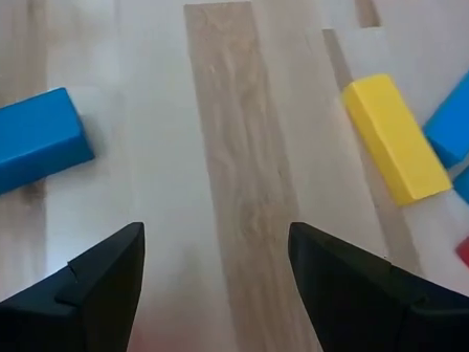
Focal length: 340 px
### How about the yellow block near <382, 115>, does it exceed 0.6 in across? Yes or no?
yes

